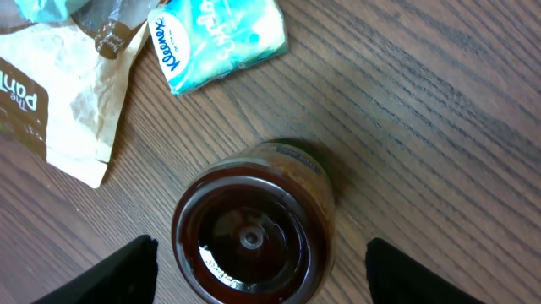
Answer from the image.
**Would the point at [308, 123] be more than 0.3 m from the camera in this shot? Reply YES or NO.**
NO

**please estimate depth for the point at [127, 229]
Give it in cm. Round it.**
21 cm

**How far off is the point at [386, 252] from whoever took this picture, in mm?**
80 mm

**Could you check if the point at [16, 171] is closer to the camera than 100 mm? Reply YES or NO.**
NO

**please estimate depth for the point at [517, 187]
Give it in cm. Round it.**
15 cm

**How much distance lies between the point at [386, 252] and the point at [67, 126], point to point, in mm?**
203 mm

